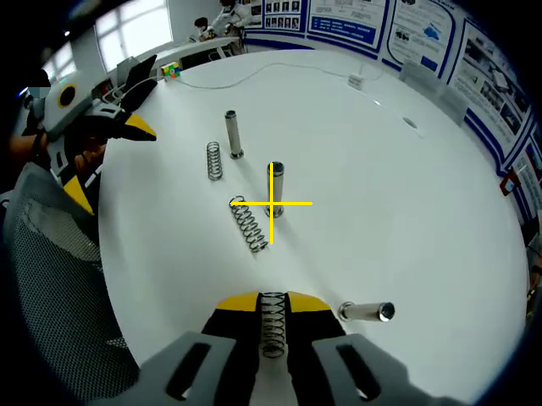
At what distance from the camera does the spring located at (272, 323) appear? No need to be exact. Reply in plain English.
The spring located at (272, 323) sits about 5 inches away.
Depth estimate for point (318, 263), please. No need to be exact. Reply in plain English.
Close to 6 inches.
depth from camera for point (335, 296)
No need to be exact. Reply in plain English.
Point (335, 296) sits about 5 inches away.
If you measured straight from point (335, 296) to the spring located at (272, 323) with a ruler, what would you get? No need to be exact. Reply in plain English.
They're about 2 inches apart.
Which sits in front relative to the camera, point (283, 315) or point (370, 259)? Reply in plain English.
I'd say point (283, 315).
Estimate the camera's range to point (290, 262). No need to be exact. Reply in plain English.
6 inches or so.
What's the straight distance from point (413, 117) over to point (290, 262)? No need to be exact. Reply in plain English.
I get 19 inches.
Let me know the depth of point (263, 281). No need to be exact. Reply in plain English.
Roughly 5 inches.
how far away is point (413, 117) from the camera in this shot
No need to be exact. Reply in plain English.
12 inches or so.
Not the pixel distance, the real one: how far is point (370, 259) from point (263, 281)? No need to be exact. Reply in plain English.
approx 4 inches
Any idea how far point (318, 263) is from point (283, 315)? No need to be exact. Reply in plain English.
roughly 2 inches
